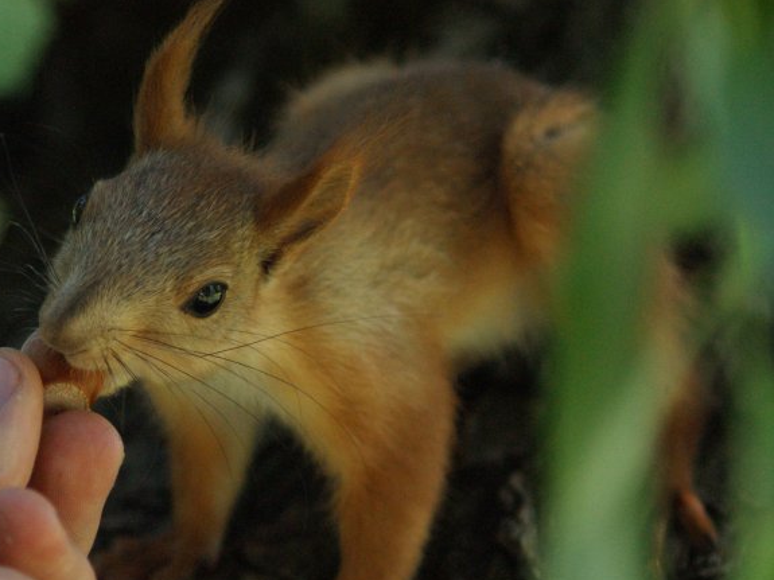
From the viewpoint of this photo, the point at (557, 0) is 45.0 cm away.
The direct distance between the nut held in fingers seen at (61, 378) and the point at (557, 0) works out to 17.7 cm.
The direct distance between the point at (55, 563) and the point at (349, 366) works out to 11.6 cm.
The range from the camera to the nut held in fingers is 32.4 cm.
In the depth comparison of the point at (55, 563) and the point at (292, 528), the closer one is the point at (55, 563).
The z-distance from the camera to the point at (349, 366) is 37.3 cm.
